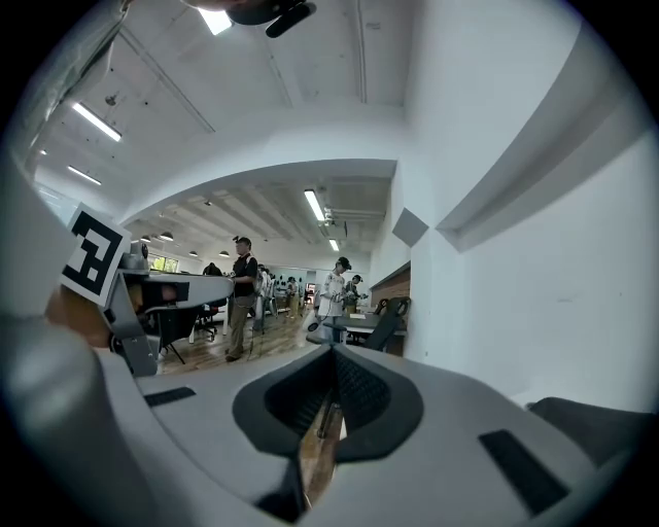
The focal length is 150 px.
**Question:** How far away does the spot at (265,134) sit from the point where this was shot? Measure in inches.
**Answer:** 56.7 inches.

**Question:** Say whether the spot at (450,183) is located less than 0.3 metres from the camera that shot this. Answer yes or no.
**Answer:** No.

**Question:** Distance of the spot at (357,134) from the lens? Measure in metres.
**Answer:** 1.217 metres.

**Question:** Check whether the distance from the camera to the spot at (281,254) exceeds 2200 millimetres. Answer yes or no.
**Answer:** Yes.

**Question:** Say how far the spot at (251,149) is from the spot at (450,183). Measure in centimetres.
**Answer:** 193.4 centimetres.

